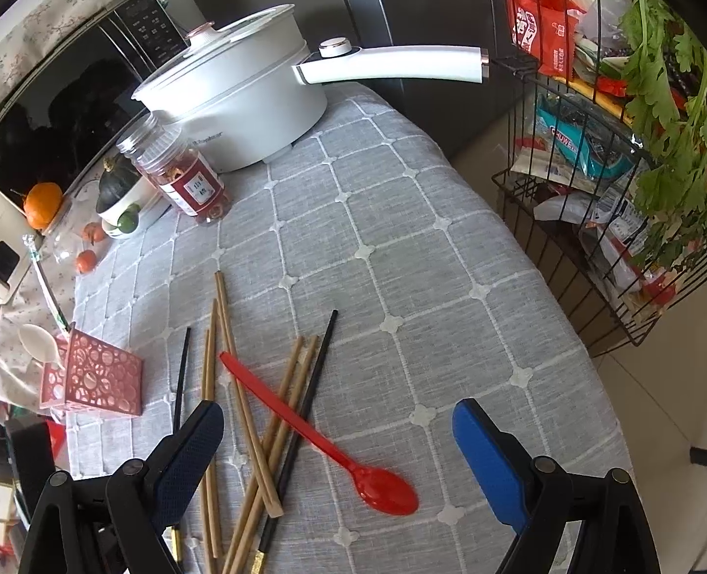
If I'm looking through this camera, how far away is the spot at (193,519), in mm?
Around 173mm.
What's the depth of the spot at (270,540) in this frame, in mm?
That's 155mm.
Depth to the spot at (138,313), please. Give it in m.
0.30m from the camera.
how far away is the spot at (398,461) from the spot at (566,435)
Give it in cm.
~12cm
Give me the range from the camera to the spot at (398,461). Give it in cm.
Depth: 17cm.
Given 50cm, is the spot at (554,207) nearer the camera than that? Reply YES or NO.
YES.
